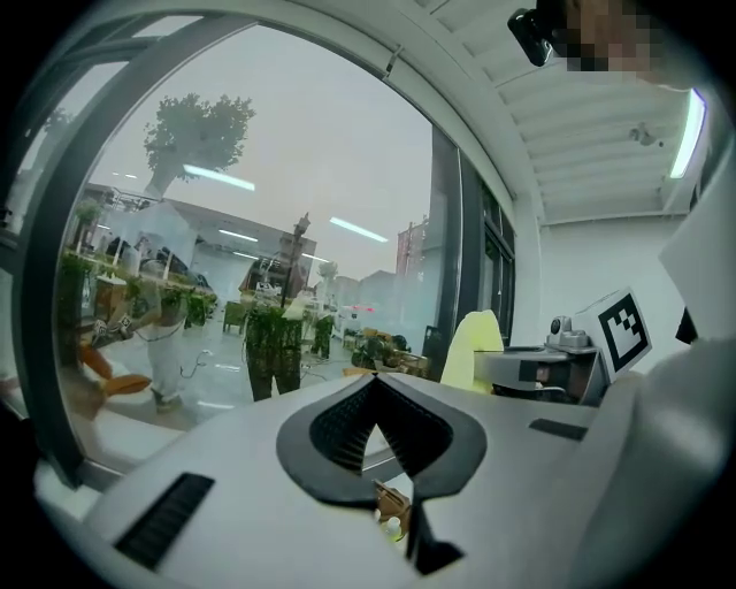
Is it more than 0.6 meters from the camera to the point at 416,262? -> Yes.
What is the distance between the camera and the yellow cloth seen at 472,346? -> Approximately 0.147 meters.
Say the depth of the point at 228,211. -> Approximately 0.465 meters.
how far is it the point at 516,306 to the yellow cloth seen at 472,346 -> Approximately 1.699 meters.
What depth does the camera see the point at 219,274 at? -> Approximately 0.461 meters.
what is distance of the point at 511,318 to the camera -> Approximately 1.305 meters.
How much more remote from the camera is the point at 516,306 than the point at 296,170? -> Approximately 0.707 meters.
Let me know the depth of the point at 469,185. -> Approximately 0.935 meters.
